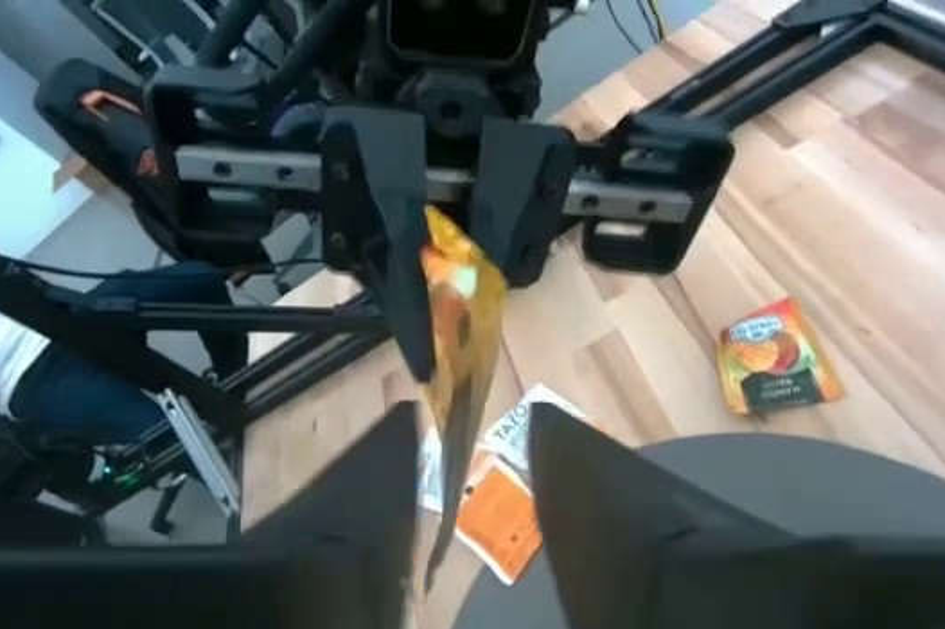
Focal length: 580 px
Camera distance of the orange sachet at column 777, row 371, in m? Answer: around 0.38 m
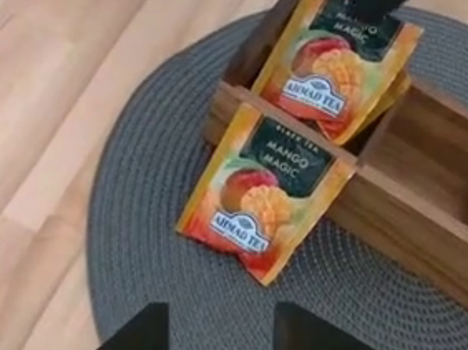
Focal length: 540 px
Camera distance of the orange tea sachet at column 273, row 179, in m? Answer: around 0.28 m
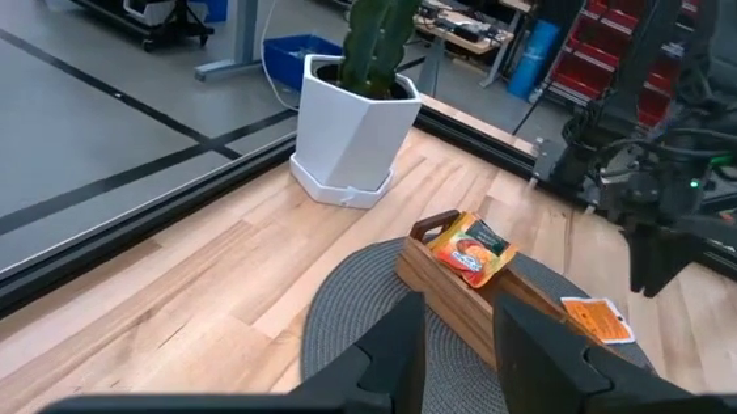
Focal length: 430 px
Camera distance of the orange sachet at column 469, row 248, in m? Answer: around 0.42 m
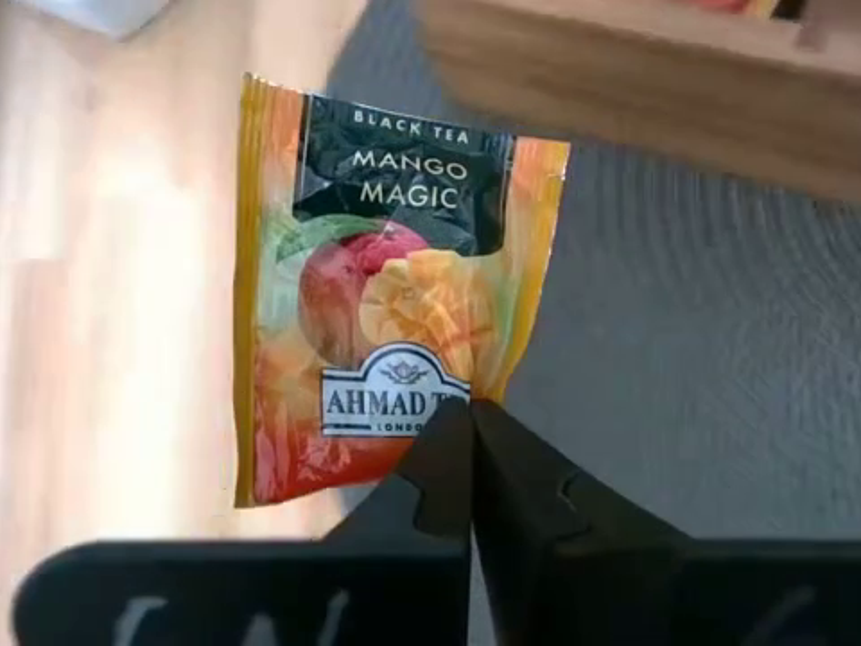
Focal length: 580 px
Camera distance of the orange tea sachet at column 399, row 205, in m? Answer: around 0.11 m
